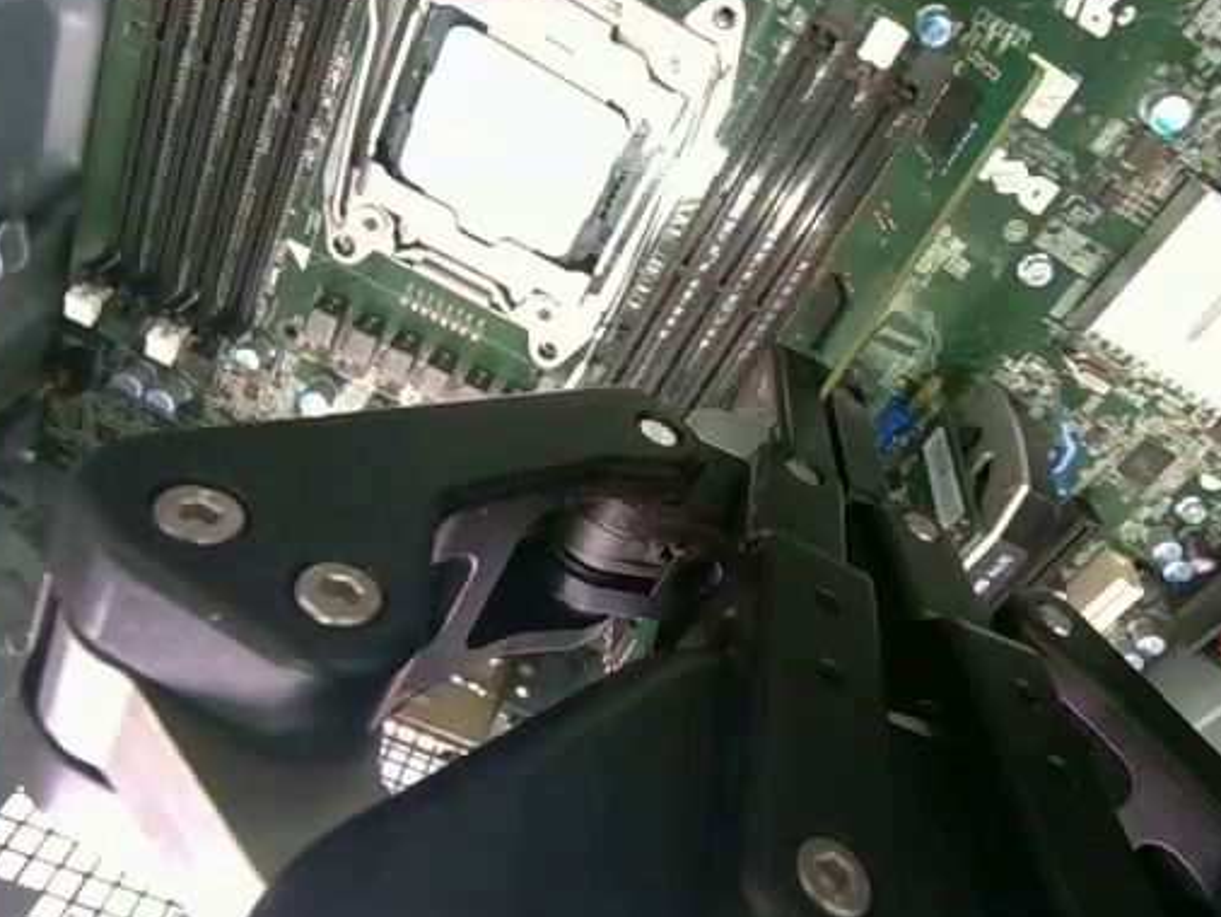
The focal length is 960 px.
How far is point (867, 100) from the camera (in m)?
0.208
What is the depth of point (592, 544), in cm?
10.9
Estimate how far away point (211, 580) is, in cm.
6.7
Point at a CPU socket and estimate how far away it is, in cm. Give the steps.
Position in the image: (527, 117)
Edge pixels: (354, 77), (684, 198)
Apparent span = √((684 − 354)² + (198 − 77)²) = 351 px
Real span ≈ 7.8 cm
Depth = focal length × real span ÷ apparent span = 960 × 7.8 ÷ 351 = 21.3 cm
